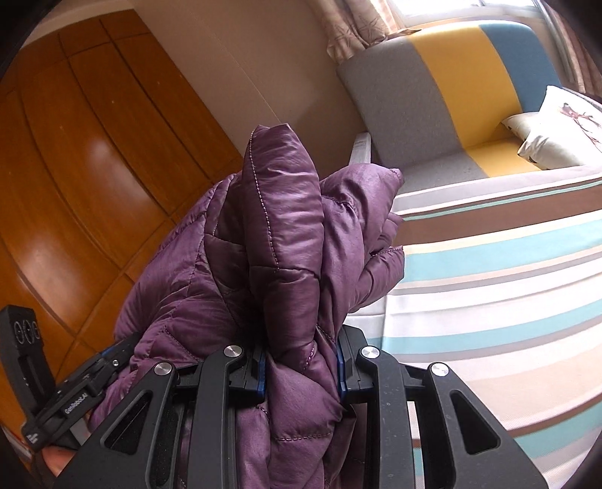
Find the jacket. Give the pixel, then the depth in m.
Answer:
[278,241], 0.081 m

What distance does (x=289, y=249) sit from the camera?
0.267 feet

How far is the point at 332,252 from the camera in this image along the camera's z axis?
3.64 inches

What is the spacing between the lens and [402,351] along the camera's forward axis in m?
0.173

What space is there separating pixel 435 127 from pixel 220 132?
53.14 inches

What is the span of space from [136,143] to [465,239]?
1406mm

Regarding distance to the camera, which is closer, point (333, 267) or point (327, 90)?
point (333, 267)

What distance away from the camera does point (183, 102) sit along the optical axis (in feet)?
3.801

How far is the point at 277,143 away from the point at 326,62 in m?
1.278

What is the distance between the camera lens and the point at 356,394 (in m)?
0.066

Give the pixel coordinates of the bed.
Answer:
(507, 286)

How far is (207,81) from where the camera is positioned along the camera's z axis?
1172 millimetres

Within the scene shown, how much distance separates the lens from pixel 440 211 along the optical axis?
0.902 ft

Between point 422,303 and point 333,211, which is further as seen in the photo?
point 422,303

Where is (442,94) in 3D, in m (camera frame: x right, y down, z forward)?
(0.565, -0.620, 0.631)

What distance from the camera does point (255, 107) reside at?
125.3 cm

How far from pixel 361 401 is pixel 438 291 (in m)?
0.174

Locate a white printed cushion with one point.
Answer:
[556, 132]

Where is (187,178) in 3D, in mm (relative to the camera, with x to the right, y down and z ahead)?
(-661, -416, 1181)
